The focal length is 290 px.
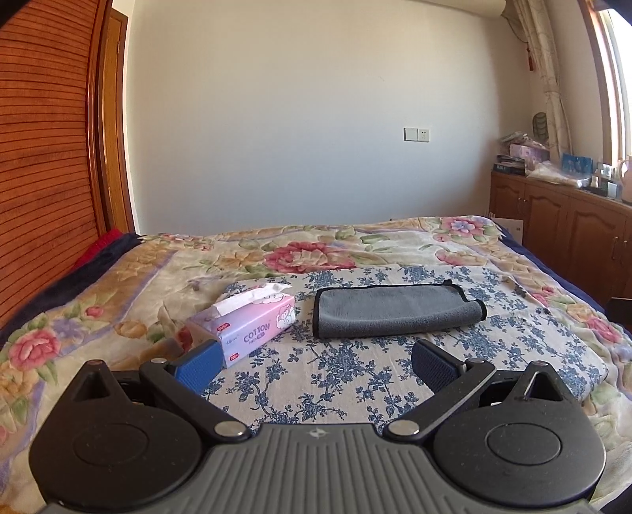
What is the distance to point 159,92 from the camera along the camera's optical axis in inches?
57.64

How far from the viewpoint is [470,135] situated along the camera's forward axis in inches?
65.22

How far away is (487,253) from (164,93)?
202.8 cm

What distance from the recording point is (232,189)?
5.829ft

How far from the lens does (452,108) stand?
159.0 cm

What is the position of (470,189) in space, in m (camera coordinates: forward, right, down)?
(1.809, 1.062, -0.589)

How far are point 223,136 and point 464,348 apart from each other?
1.77 meters

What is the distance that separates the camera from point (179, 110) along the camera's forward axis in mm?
1536

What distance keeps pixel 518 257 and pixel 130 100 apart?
235.7cm

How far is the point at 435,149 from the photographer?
1706 millimetres

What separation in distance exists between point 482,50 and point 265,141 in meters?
1.71

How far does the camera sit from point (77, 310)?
0.49 m

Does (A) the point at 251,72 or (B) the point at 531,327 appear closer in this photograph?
(B) the point at 531,327

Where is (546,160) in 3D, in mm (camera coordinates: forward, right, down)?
(1358, 1461, -726)

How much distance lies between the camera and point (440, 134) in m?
1.66

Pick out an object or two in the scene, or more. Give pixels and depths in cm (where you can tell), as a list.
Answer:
- gray towel (399,310)
- tissue box (247,320): 40.9 cm

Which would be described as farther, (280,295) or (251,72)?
(251,72)

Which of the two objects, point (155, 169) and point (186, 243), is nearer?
point (186, 243)
